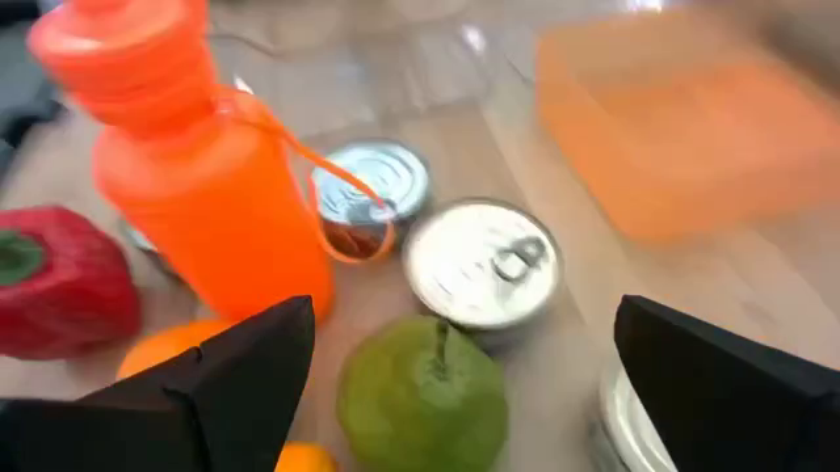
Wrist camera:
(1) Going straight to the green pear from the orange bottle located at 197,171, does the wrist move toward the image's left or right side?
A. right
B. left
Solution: A
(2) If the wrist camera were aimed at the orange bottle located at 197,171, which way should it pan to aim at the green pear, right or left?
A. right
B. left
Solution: A
